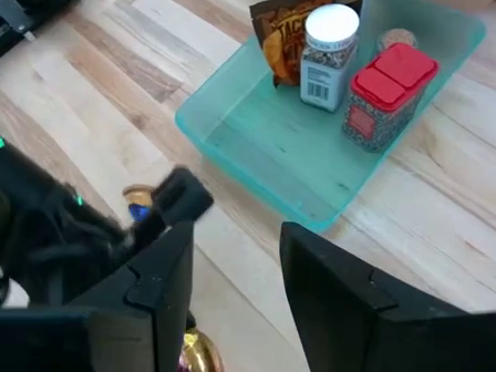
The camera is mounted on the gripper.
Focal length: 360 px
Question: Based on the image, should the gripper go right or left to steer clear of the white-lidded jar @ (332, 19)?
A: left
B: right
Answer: A: left

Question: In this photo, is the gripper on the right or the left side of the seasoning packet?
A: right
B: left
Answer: B: left

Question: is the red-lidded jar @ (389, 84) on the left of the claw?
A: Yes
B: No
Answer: B: No

